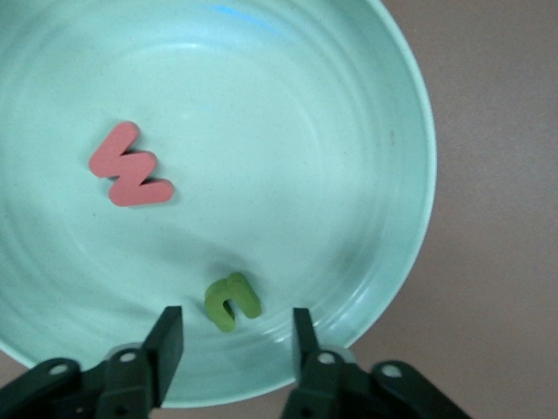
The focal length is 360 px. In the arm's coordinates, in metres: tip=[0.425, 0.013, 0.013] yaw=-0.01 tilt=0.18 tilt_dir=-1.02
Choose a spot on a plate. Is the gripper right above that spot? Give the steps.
Plate: pixel (335, 158)
Going straight down, the gripper lands at: (237, 314)
Gap right in the picture ≈ 0.045 m
Gap up in the picture ≈ 0.074 m
Picture right, in the arm's axes = (cos(yaw), sin(yaw)) = (cos(-0.01), sin(-0.01)) = (1.000, -0.010)
Picture up, in the arm's axes = (-sin(yaw), cos(yaw)) = (0.010, 1.000)
Move = gap right × picture right + gap up × picture up = 0.045 × (1.000, -0.010) + 0.074 × (0.010, 1.000) = (0.046, 0.074) m
Goal = tip + move = (0.425, 0.013) + (0.046, 0.074) = (0.471, 0.087) m
Distance to move = √(0.046² + 0.074²) = 0.087 m
Lined up (within 0.02 m)? 0.087 ≥ 0.02, so no
